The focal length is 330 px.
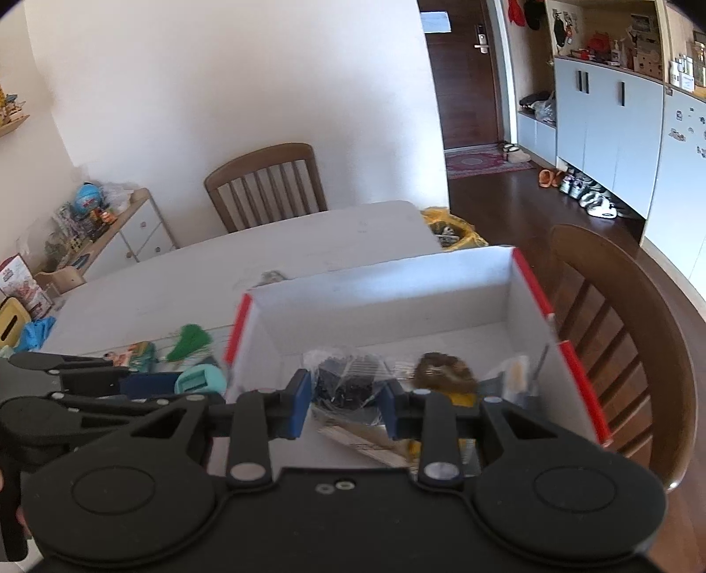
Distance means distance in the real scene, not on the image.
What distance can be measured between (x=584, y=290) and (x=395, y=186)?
40.95 inches

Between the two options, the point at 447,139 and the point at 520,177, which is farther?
the point at 447,139

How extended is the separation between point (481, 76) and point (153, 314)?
3084 millimetres

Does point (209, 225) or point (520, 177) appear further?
point (520, 177)

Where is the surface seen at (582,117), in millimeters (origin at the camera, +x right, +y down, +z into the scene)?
(1536, -1202, 1474)

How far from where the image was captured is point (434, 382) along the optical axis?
0.28 m

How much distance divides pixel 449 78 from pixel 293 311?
2917 mm

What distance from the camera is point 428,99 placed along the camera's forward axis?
3.583ft

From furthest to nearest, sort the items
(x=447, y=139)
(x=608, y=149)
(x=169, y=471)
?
(x=447, y=139) → (x=608, y=149) → (x=169, y=471)

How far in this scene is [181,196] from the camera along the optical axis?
128.5 cm

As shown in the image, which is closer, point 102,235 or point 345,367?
point 345,367

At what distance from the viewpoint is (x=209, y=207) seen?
1.34 metres

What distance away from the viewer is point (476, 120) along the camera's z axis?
2550 mm

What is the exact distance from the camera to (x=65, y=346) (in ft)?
1.84

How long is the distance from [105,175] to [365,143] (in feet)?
3.96

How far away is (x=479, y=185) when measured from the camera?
221.8 centimetres

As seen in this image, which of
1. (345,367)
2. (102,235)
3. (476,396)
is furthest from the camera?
(102,235)

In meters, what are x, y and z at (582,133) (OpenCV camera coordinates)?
(1.567, -1.114, 1.554)

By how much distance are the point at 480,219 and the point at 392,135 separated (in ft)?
3.18

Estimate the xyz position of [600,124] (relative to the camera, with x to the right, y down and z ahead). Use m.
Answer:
(1.552, -1.079, 1.331)

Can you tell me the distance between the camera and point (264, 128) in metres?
1.14

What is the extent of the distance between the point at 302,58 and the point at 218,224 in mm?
813

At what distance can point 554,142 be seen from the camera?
1.91m
